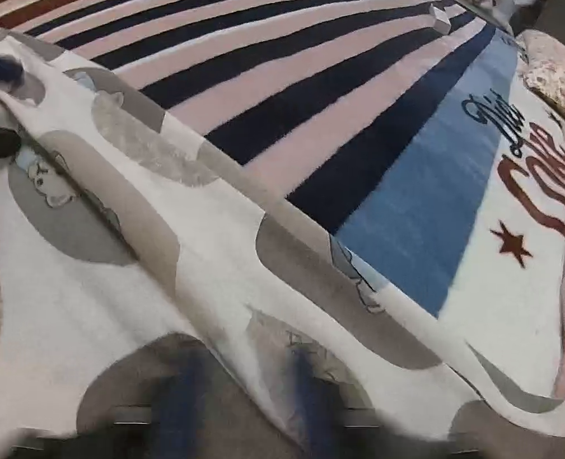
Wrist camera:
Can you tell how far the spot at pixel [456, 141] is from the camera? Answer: Somewhere near 25.7 centimeters.
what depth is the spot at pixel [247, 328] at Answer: Its depth is about 12.8 centimeters.
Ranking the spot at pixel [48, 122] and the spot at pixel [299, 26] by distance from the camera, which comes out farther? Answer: The spot at pixel [299, 26] is further away.
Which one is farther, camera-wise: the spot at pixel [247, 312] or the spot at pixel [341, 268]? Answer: The spot at pixel [341, 268].
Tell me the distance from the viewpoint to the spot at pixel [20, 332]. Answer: Maybe 10.0 centimeters.
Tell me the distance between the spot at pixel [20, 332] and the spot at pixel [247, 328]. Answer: It's about 9.1 centimeters.
